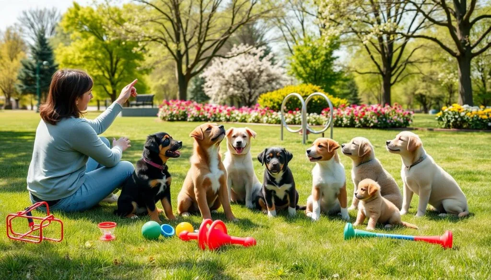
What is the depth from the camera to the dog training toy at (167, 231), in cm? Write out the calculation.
Opposite edges: (160, 230), (175, 230)
True span parallel to the image plane ≈ 15.0 cm
Span in the image = 175 - 160 = 15 px
Focal length ≈ 380 px
Depth = focal length · true span / span in the image = 380 · 15.0 / 15 = 380.0 cm
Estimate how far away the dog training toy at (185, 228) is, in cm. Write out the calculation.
Opposite edges: (175, 230), (192, 226)
True span parallel to the image plane ≈ 18.7 cm
Span in the image = √((192 - 175)² + (230 - 226)²) = 17 px
Depth = focal length · true span / span in the image = 380 · 18.7 / 17 = 418.0 cm
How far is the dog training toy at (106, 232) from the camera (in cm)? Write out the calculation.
Opposite edges: (107, 221), (107, 241)
True span parallel to the image plane ≈ 19.5 cm
Span in the image = 241 - 221 = 20 px
Depth = focal length · true span / span in the image = 380 · 19.5 / 20 = 370.5 cm
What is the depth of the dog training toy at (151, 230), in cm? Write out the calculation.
Opposite edges: (141, 230), (161, 230)
True span parallel to the image plane ≈ 20.2 cm
Span in the image = 161 - 141 = 20 px
Depth = focal length · true span / span in the image = 380 · 20.2 / 20 = 383.8 cm
